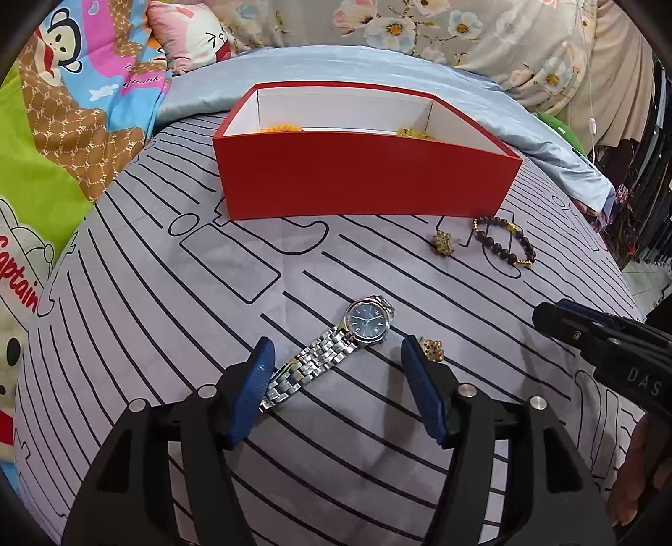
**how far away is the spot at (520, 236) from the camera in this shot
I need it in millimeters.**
191 millimeters

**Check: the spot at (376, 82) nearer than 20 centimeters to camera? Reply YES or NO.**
NO

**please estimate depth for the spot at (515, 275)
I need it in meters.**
0.167 meters

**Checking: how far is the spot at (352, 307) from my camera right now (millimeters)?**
133 millimeters

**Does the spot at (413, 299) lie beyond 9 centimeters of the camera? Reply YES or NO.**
YES

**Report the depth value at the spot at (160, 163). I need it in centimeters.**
22.8 centimeters

